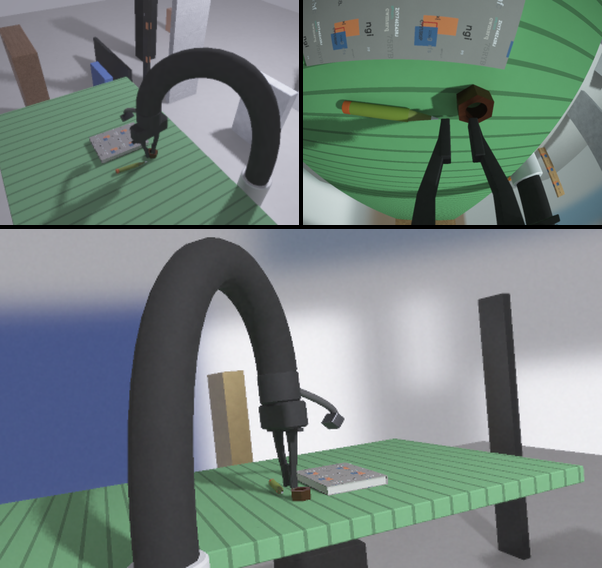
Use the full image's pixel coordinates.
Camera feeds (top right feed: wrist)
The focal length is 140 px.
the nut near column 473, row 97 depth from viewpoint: 11.6 cm
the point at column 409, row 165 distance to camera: 22.6 cm
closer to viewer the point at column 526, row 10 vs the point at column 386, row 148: The point at column 526, row 10
